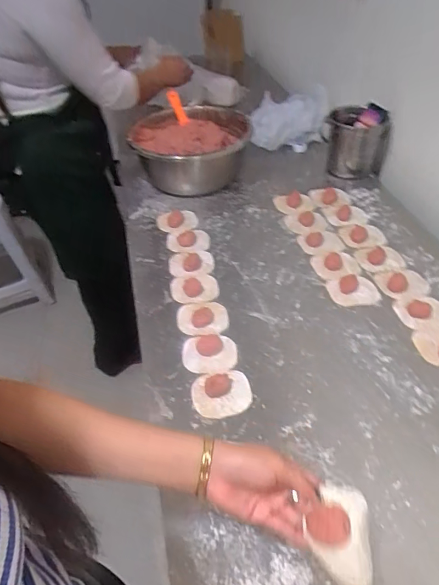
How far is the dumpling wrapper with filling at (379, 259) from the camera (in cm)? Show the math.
Endpoints: (357, 262), (402, 256)
Actual size: about 8.4 cm
Size in pixels = sqrt((402 - 357)^2 + (262 - 256)^2) = 45 px
Focal length: about 440 px
Distance from the camera = focal length * actual size / size in pixels = 440 * 8.4 / 45 = 82.1 cm
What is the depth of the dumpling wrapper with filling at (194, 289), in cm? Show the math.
Endpoints: (170, 291), (219, 287)
Actual size: about 8.8 cm
Size in pixels = sqrt((219 - 170)^2 + (291 - 287)^2) = 49 px
Distance from the camera = focal length * actual size / size in pixels = 440 * 8.8 / 49 = 79.0 cm
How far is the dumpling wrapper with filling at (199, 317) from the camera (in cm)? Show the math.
Endpoints: (176, 321), (228, 317)
Actual size: about 8.9 cm
Size in pixels = sqrt((228 - 176)^2 + (321 - 317)^2) = 52 px
Distance from the camera = focal length * actual size / size in pixels = 440 * 8.9 / 52 = 75.3 cm
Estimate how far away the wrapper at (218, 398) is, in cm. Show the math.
Endpoints: (190, 395), (252, 395)
Actual size: about 8.9 cm
Size in pixels = 252 - 190 = 62 px
Distance from the camera = focal length * actual size / size in pixels = 440 * 8.9 / 62 = 63.2 cm
